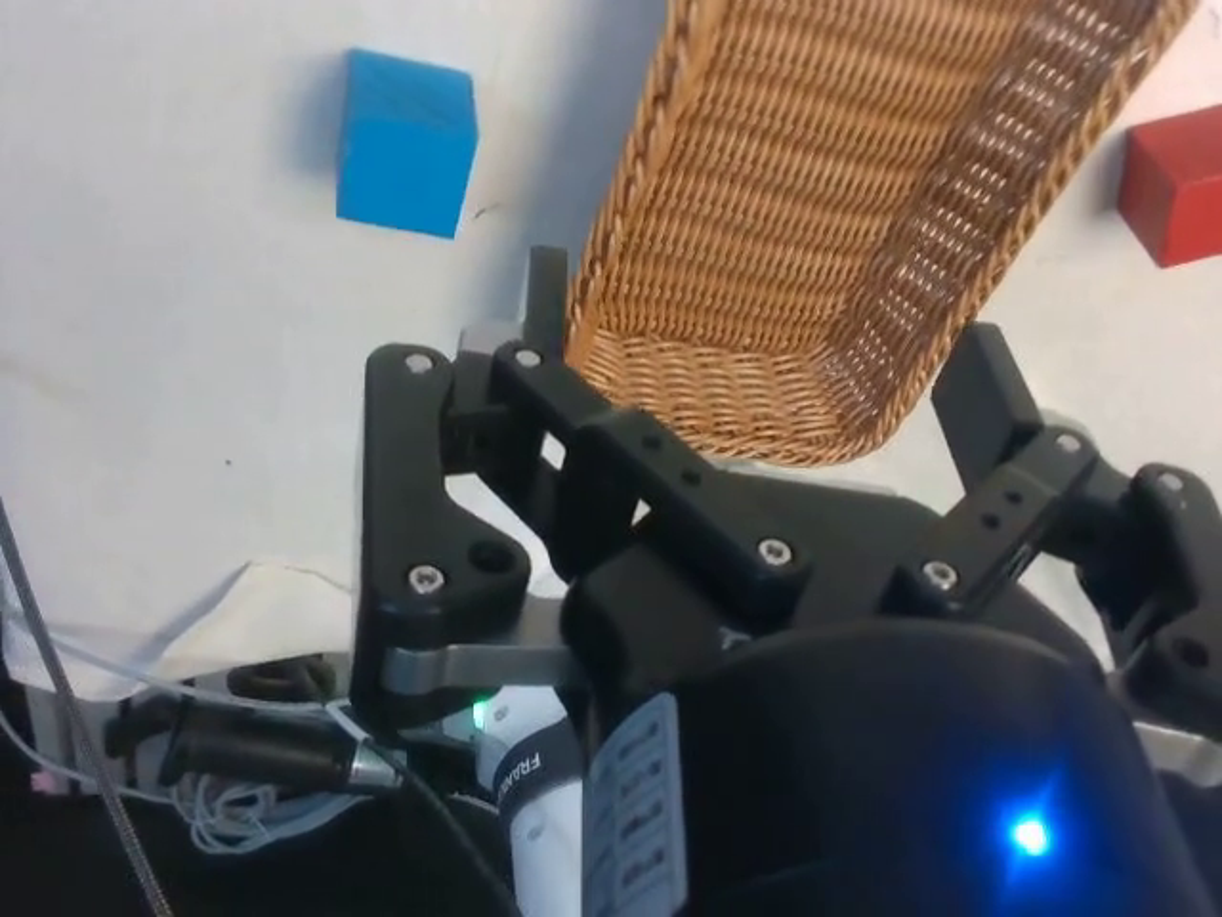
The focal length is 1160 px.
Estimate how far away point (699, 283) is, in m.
0.567
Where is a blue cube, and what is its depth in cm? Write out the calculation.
Pixel: (409, 138)
Edge pixels: (389, 227), (419, 63)
Span in the image = √((419 - 389)² + (227 - 63)²) = 167 px
Real span ≈ 6.7 cm
Depth = focal length · real span / span in the image = 1160 · 6.7 / 167 = 46.5 cm
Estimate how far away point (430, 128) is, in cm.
44.8
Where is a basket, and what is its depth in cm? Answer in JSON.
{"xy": [842, 167], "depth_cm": 52.8}
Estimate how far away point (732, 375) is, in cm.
60.3
